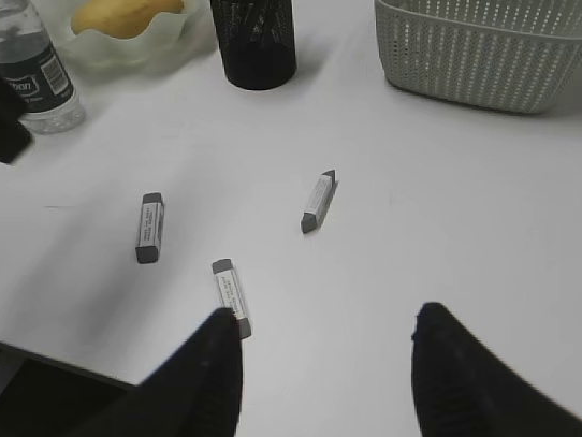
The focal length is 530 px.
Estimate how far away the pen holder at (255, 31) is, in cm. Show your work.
True size ≈ 7.0 cm
Opposite edges: (219, 46), (293, 41)
Size in pixels = √((293 - 219)² + (46 - 41)²) = 74 px
Distance = focal length · true size / size in pixels = 530 · 7.0 / 74 = 50.1 cm
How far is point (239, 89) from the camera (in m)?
0.522
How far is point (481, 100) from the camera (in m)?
0.489
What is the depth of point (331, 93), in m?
0.518
